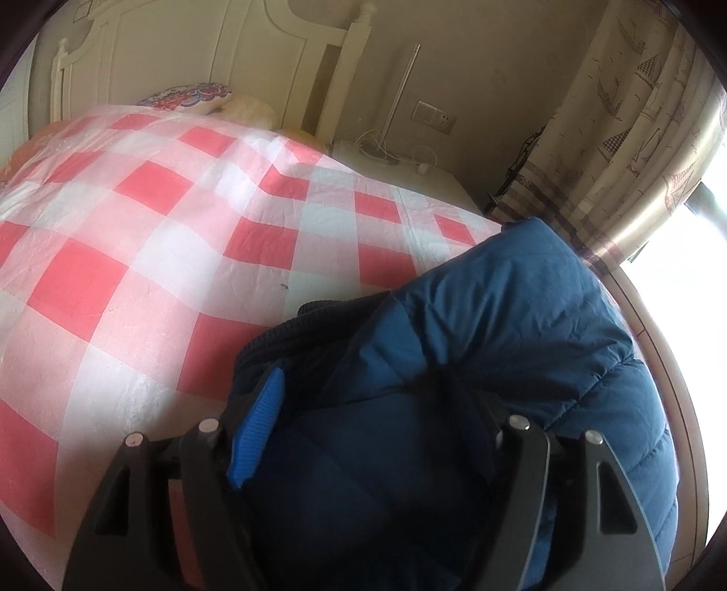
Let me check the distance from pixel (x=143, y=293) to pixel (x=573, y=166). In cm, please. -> 116.1 centimeters
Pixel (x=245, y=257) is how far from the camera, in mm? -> 209 millimeters
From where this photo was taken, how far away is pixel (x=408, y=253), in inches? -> 11.1 inches
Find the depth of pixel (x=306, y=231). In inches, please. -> 10.0 inches
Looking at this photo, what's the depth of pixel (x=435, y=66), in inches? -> 29.1 inches
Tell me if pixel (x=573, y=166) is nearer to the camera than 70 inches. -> Yes
